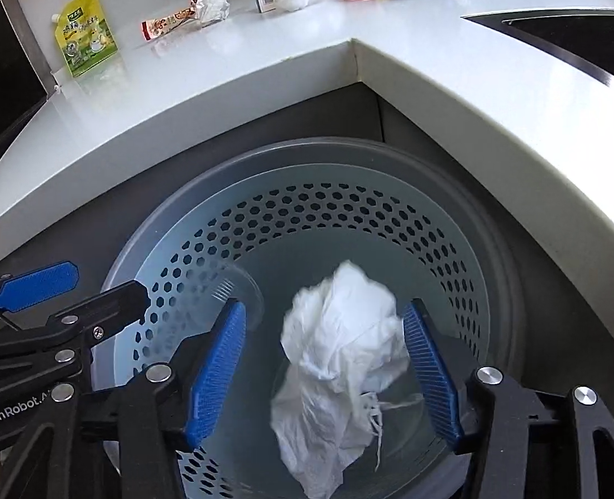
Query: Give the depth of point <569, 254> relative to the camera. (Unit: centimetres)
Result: Roughly 10.1 cm
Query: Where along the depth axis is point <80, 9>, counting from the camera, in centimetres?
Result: Roughly 48.8 cm
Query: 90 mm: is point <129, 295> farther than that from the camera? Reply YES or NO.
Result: YES
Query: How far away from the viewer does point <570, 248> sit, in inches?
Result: Roughly 3.9 in
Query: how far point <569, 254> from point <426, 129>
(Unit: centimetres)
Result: Roughly 10.9 cm
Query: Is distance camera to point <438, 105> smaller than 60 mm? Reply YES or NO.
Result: NO
